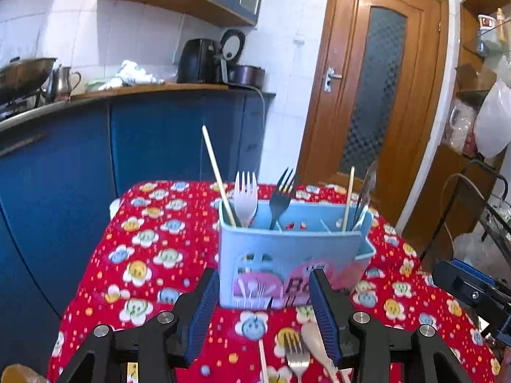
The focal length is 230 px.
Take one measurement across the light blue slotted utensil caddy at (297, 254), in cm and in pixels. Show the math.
Real size: about 12.7 cm
Edge pixels: (297, 201), (297, 305)
Size in pixels = 305 - 201 = 104 px
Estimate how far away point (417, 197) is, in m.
1.311
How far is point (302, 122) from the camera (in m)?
1.500
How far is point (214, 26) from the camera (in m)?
1.223
